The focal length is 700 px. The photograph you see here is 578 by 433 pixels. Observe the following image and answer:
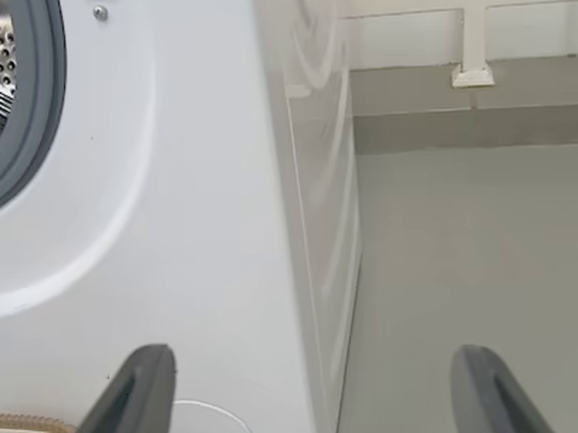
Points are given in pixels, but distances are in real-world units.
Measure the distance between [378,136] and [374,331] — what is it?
464 millimetres

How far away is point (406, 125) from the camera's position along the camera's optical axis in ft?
3.83

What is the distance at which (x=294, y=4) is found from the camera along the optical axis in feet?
1.61

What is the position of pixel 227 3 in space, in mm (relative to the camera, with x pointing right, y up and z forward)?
(-33, 115, 386)

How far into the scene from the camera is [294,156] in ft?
1.56

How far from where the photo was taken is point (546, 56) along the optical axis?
4.267 ft

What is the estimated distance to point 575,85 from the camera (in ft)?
3.85

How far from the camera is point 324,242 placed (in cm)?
59.3

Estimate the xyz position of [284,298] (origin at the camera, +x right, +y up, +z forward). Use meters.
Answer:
(-0.003, -0.058, 0.488)

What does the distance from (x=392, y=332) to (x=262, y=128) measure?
434 millimetres

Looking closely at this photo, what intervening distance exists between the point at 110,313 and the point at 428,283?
46.3 cm

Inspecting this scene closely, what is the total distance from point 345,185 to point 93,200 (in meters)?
0.33

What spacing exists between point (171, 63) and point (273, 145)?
0.08 metres

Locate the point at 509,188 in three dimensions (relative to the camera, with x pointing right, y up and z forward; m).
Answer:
(0.325, 0.041, 1.047)

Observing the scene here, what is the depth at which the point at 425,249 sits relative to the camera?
933 mm

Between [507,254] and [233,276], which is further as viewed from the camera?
[507,254]

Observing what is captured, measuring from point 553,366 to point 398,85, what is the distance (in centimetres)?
66.5

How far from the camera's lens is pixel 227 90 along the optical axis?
0.41 metres

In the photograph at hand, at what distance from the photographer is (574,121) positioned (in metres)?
1.13
